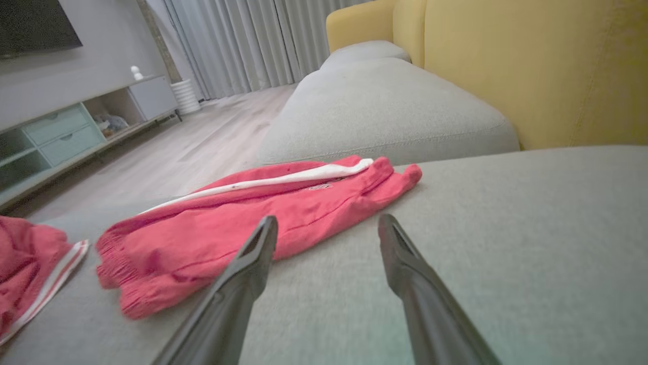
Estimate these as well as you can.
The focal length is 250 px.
Q1. Tell me the distance between the TV cabinet at <75, 126> and the surface at <258, 317>.
(1) 237 centimetres
(2) 129 centimetres
A1. (1) 237 centimetres

Q2. Is the camera closer to the surface at <123, 97> than to the TV cabinet at <75, 126>?
(1) No
(2) Yes
A2. (1) No

Q3. From the camera, how far is the surface at <277, 79>?
(1) 547 centimetres
(2) 338 centimetres
A3. (2) 338 centimetres

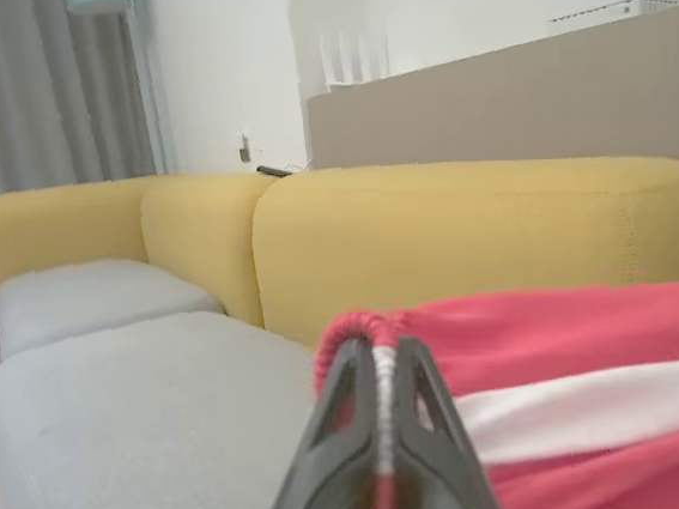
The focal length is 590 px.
Q4. Tell me the distance between the surface at <424, 89> and the surface at <94, 5>.
(1) 214 centimetres
(2) 112 centimetres
(3) 409 centimetres
A4. (1) 214 centimetres

Q5. From the camera, how far is the surface at <373, 128>?
(1) 158 centimetres
(2) 334 centimetres
A5. (1) 158 centimetres

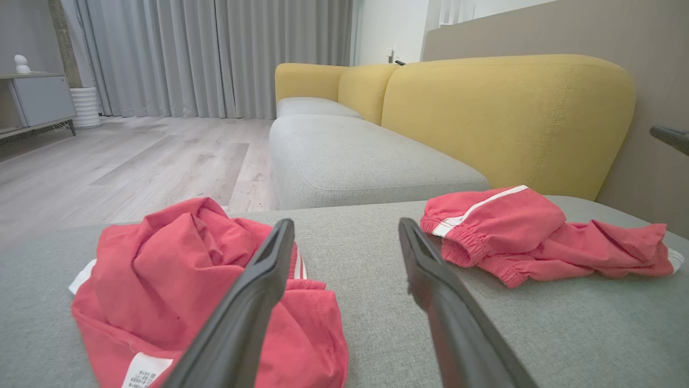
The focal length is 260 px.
Q6. Tell me the distance between the yellow backrest at <506, 112> and the gathered hem at <468, 250>.
(1) 37 centimetres
(2) 69 centimetres
A6. (2) 69 centimetres

Q7. From the camera, how far is the surface at <478, 157>?
(1) 40 centimetres
(2) 85 centimetres
(3) 27 centimetres
(4) 58 centimetres
A7. (2) 85 centimetres

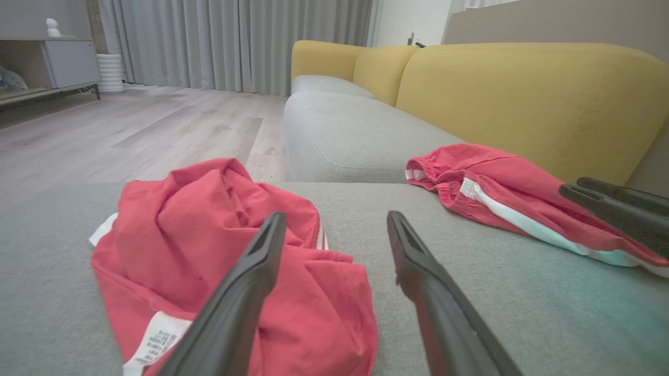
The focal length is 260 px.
Q8. Tell me the distance between the yellow backrest at <522, 89> and the red garment at <209, 230>.
(1) 149 centimetres
(2) 91 centimetres
(3) 56 centimetres
A8. (2) 91 centimetres

Q9. From the camera, how far is the red garment at <209, 230>?
(1) 10 centimetres
(2) 21 centimetres
(3) 7 centimetres
(4) 15 centimetres
A9. (4) 15 centimetres

